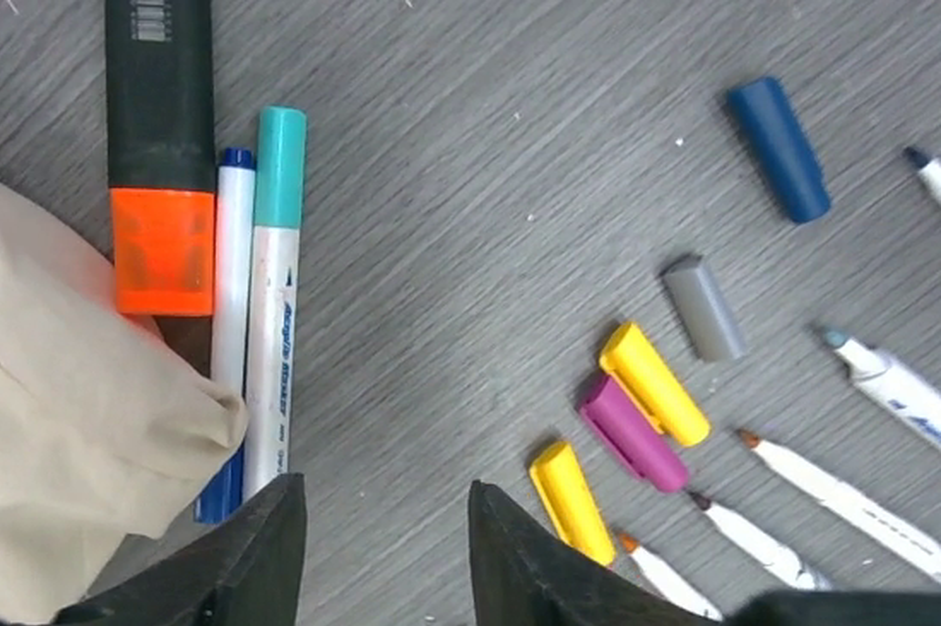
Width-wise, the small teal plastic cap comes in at 12 mm.
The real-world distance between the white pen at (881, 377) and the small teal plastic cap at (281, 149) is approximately 184 mm.
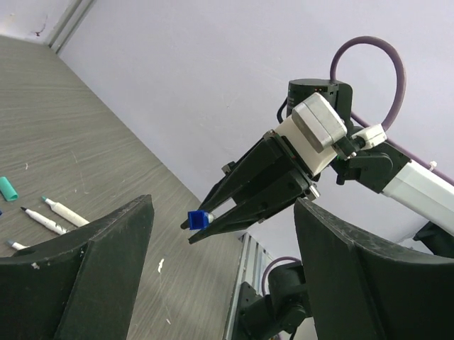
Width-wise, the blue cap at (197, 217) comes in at 14 mm.
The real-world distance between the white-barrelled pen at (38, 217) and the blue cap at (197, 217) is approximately 262 mm.
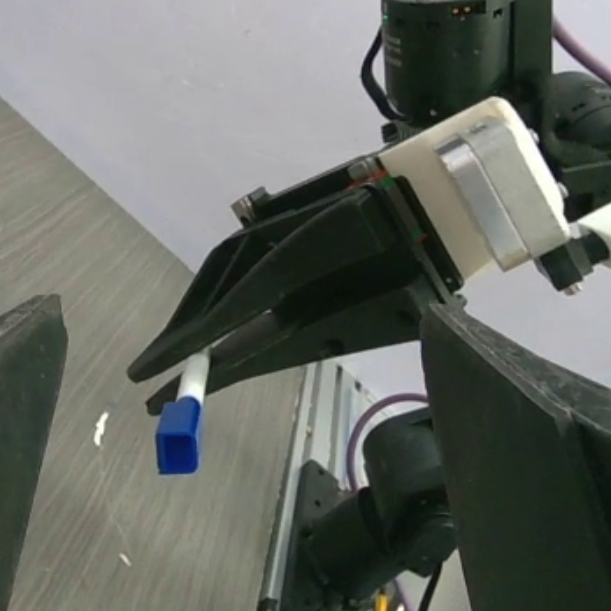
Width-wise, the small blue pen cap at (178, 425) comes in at 13 mm.
